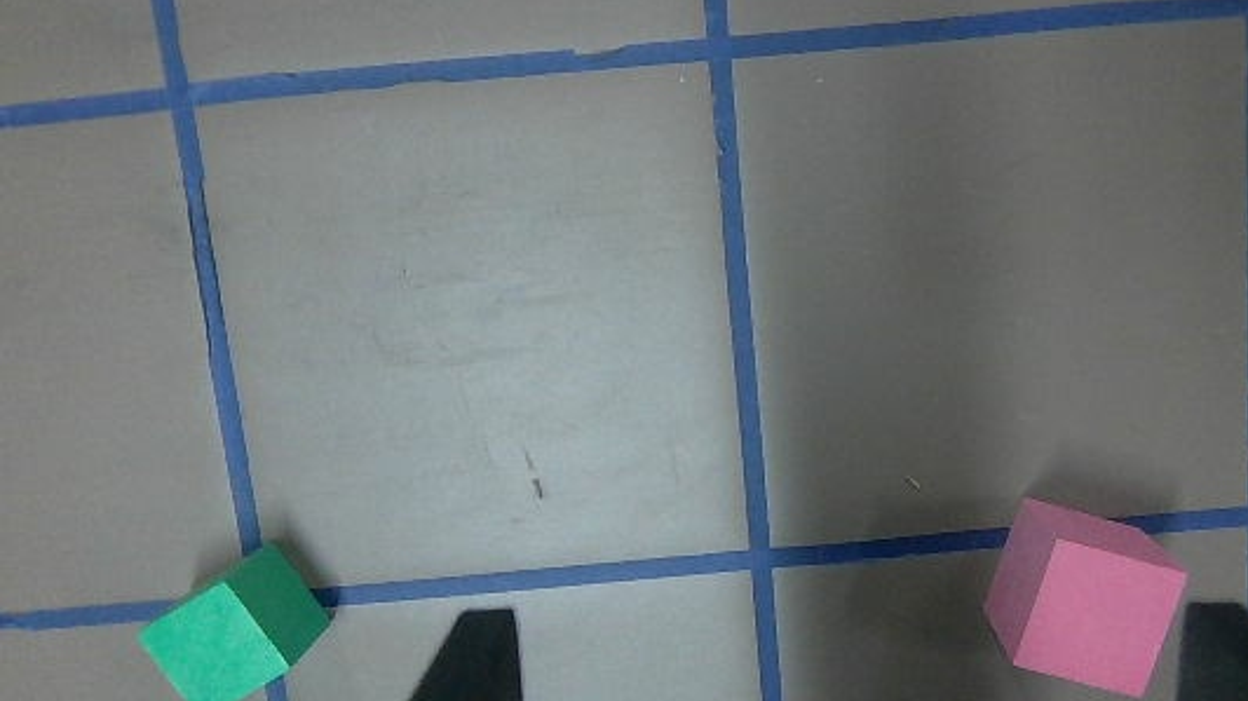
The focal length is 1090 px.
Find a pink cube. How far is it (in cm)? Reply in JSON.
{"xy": [1087, 591], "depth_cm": 46.7}
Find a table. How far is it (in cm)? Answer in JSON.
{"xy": [470, 270], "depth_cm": 50.1}
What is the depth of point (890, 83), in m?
0.49
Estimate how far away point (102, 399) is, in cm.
50.8
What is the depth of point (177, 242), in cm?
49.7
